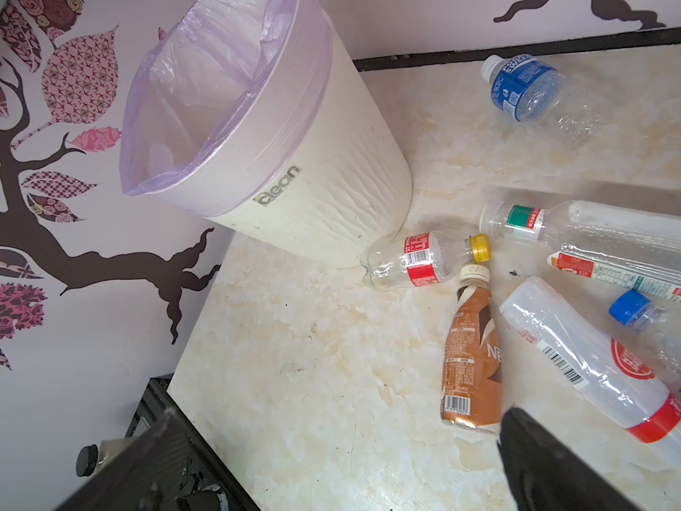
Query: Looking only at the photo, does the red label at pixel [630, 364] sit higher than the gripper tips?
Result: Yes.
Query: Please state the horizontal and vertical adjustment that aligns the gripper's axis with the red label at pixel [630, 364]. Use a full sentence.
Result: Move the gripper 24.5 cm to the right and 12.1 cm down.
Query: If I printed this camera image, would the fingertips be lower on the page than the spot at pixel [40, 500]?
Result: No.
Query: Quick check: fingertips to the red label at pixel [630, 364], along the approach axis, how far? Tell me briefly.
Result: Approx. 13.5 cm.
